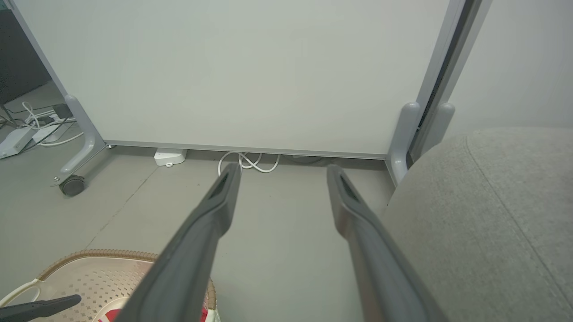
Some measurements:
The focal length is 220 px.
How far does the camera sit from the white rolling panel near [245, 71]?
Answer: Approximately 20.2 in.
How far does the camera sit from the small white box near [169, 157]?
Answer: Approximately 28.5 in.
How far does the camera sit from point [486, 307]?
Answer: Approximately 5.9 in.
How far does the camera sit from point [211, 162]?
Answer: Approximately 29.0 in.
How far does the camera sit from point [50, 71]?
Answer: Approximately 22.8 in.
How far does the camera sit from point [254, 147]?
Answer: Approximately 26.0 in.
